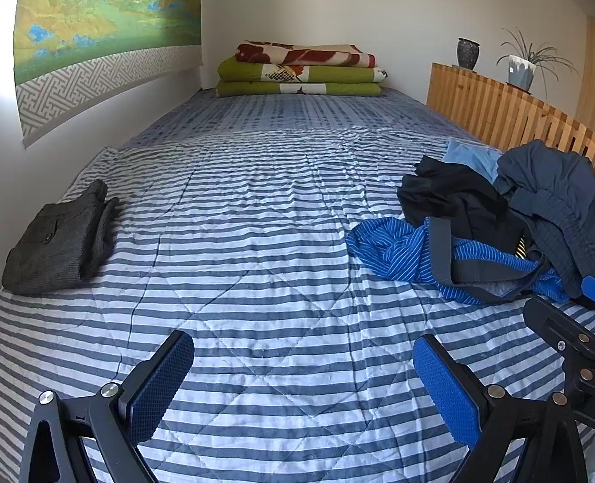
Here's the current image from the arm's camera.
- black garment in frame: yes
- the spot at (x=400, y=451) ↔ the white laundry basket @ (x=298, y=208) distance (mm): white laundry basket not visible
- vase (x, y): (x=468, y=53)
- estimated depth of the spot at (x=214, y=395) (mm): 211
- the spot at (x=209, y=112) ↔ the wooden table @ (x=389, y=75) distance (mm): not in view
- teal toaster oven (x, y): not visible
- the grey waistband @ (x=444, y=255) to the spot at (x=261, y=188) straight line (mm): 332
